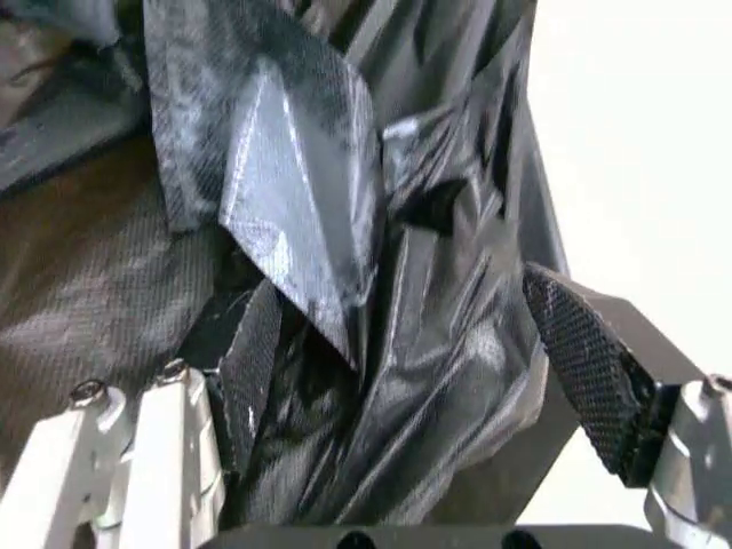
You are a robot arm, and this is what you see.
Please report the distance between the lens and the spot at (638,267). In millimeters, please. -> 210
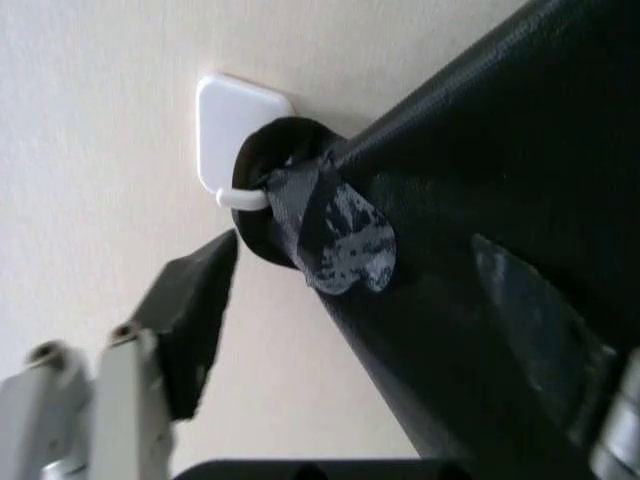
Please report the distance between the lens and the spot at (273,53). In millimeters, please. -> 149
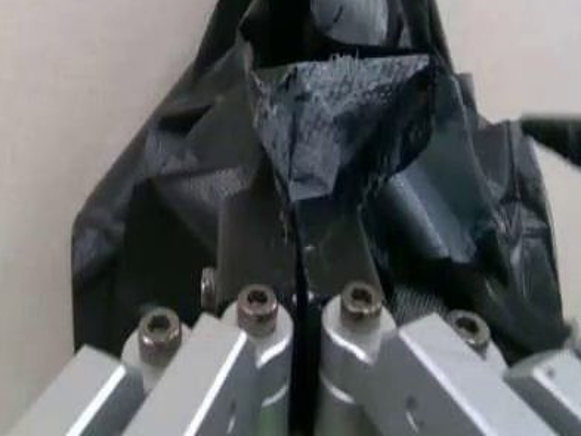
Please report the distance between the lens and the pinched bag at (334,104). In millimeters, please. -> 116
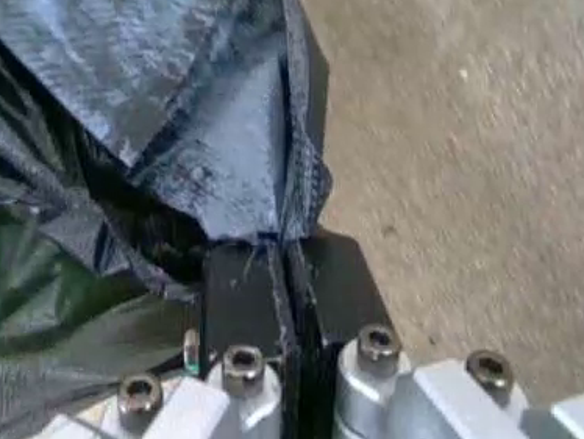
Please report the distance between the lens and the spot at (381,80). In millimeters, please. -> 348
